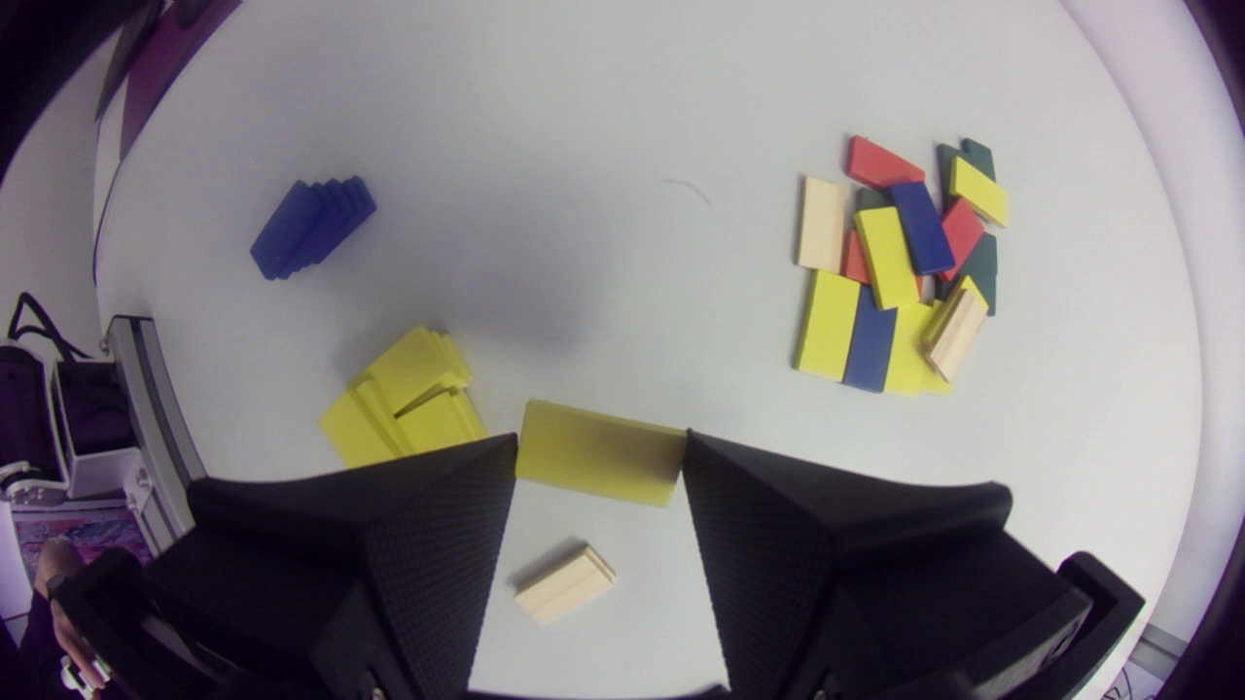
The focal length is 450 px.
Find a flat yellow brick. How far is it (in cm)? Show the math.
Location: (598, 468)
Opposite edges: (519, 438), (679, 470)
Size in the image = √((679 − 519)² + (470 − 438)²) = 163 px
True size ≈ 5.0 cm
Distance = focal length × true size ÷ size in the image = 450 × 5.0 ÷ 163 = 13.8 cm
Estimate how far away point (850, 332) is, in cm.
16.2
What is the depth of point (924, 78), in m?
0.17
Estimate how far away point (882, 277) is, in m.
0.16
